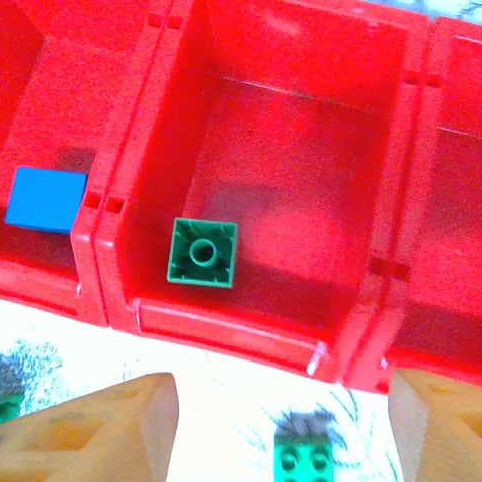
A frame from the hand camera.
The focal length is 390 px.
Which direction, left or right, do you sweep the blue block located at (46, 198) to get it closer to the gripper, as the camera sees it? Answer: Right
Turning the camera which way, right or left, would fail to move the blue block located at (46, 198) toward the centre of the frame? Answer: Right
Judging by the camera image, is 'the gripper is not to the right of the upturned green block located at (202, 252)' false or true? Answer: False
